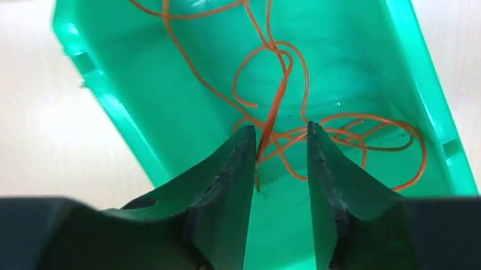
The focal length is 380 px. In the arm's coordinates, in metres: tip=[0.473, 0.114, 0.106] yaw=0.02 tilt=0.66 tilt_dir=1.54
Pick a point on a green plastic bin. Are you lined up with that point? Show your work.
Green plastic bin: pixel (341, 1)
Where the gripper would land, going straight down: (281, 90)
Error right in the image ≈ 0.035 m
Error up in the image ≈ 0.051 m
Image right, in the arm's axes = (cos(yaw), sin(yaw)) = (cos(0.02), sin(0.02)) = (1.000, 0.020)
Image up, in the arm's axes = (-sin(yaw), cos(yaw)) = (-0.020, 1.000)
Move = error right × image right + error up × image up = 0.035 × (1.000, 0.020) + 0.051 × (-0.020, 1.000) = (0.034, 0.052) m
Target = tip + move = (0.473, 0.114) + (0.034, 0.052) = (0.507, 0.166) m
Length of the move = √(0.034² + 0.052²) = 0.062 m
Lined up (within 0.02 m)? 0.062 ≥ 0.02, so no
